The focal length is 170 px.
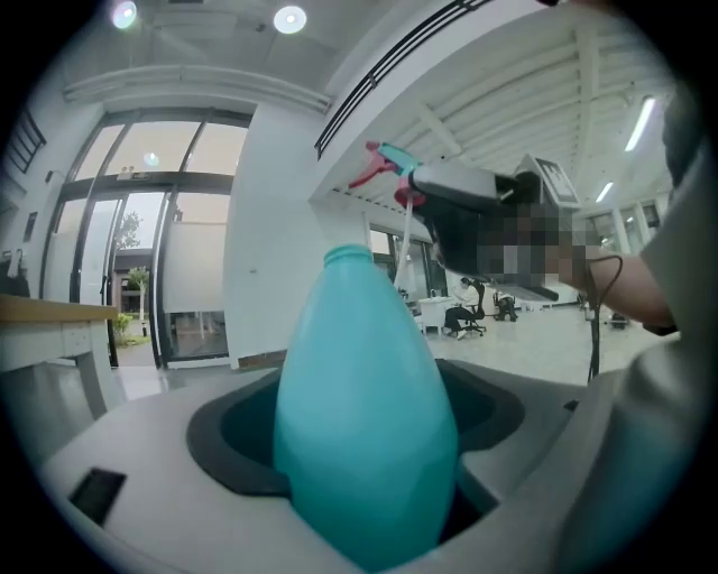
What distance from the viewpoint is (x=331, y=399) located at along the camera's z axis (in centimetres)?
5.6

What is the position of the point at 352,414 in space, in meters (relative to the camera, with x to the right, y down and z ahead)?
(-0.003, 0.046, 0.051)

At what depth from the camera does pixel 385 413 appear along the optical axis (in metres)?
0.051

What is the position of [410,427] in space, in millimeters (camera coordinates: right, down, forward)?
(18, 52, 49)

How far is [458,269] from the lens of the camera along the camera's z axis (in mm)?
151

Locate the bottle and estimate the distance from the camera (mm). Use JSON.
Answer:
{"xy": [361, 409], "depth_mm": 52}

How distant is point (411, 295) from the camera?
163.15 inches

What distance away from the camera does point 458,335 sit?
2830mm

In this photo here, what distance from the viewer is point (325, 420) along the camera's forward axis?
0.052 metres

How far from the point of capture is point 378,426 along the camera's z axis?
0.049 m

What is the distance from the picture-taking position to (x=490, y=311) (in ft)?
11.519
